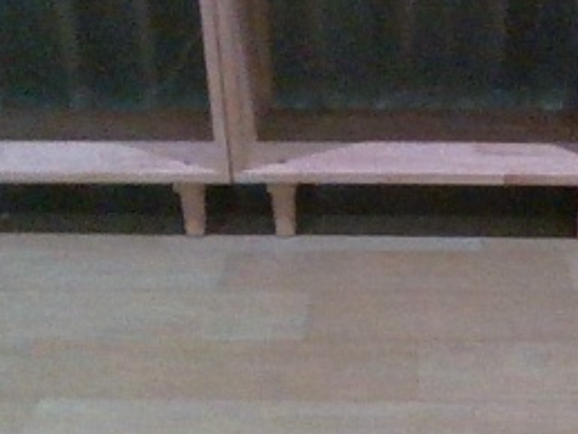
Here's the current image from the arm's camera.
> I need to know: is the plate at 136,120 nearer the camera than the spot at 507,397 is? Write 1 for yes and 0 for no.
I'd need a view that shows the plate, and this one doesn't.
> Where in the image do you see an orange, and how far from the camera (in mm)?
There isn't an orange in this view.
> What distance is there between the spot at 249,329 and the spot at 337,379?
The distance is about 151 mm.
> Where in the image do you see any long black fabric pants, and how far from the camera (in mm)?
I'd need a view that shows the long black fabric pants, and this one doesn't.
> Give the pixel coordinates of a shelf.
204,3
